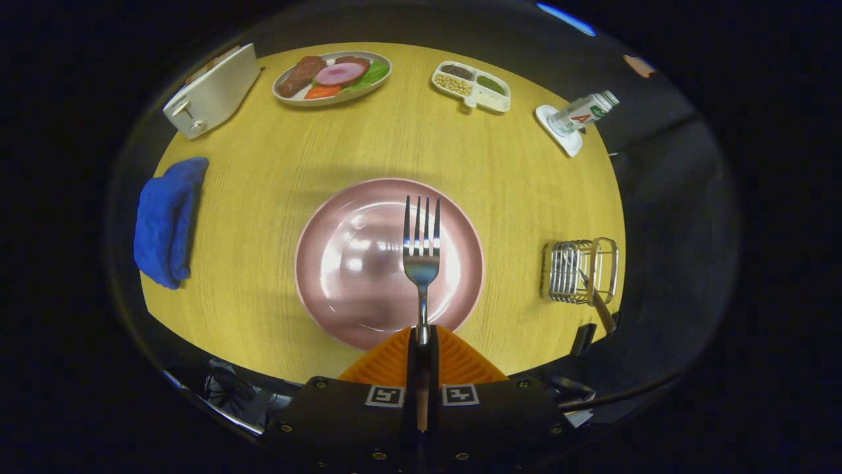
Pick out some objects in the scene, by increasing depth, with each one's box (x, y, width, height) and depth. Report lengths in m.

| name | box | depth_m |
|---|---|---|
| pink plate | [295, 178, 189, 172] | 0.216 |
| metal wire basket | [541, 237, 77, 68] | 0.258 |
| white divided tray | [431, 61, 79, 52] | 0.298 |
| white coaster | [535, 105, 48, 52] | 0.358 |

